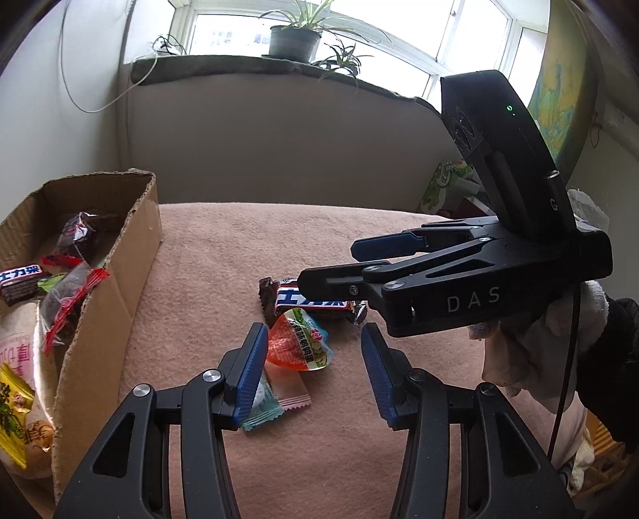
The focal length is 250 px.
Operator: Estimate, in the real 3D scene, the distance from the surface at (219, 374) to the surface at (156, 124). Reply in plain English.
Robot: The surface at (219, 374) and the surface at (156, 124) sit about 66.9 cm from each other.
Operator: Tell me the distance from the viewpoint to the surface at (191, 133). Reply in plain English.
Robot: The picture puts the surface at (191, 133) at a depth of 51.4 cm.
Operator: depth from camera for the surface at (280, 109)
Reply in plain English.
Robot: The distance from the camera to the surface at (280, 109) is 54.9 cm.
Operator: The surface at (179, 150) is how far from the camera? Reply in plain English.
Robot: The surface at (179, 150) lies at roughly 53.3 cm from the camera.
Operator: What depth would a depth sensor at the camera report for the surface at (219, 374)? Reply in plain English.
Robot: From where the picture was taken, the surface at (219, 374) is about 7.8 cm away.
